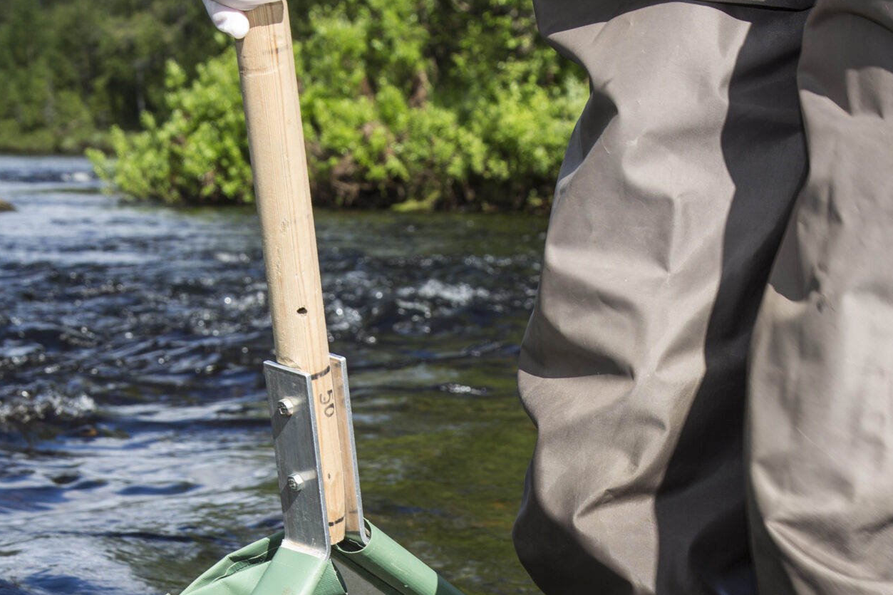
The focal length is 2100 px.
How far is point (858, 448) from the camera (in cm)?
119.9
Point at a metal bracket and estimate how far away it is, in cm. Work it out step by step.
Pixel: (306, 449)
Endpoints: (298, 370), (323, 549)
Apparent span = √((323 - 298)² + (549 - 370)²) = 181 px
Physical span ≈ 12.5 cm
Distance from the camera = focal length × physical span / apparent span = 2100 × 12.5 / 181 = 145.0 cm
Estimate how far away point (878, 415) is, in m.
1.196
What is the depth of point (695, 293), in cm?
131.6
